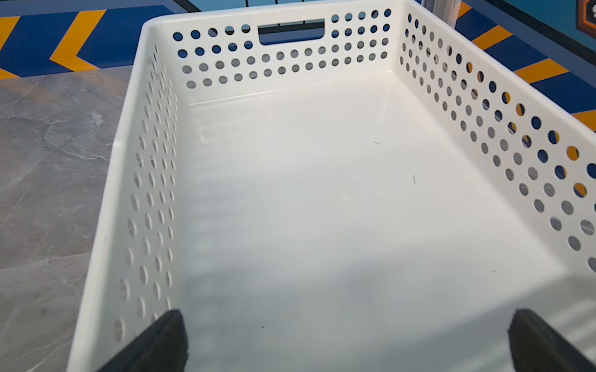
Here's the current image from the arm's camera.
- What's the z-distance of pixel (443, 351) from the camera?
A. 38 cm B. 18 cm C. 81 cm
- B
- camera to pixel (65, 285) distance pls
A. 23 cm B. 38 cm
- A
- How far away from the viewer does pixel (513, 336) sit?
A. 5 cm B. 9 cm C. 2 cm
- B
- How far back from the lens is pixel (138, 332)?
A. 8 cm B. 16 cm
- B
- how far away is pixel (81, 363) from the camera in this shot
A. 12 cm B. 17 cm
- A
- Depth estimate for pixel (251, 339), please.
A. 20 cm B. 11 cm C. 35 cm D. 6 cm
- A
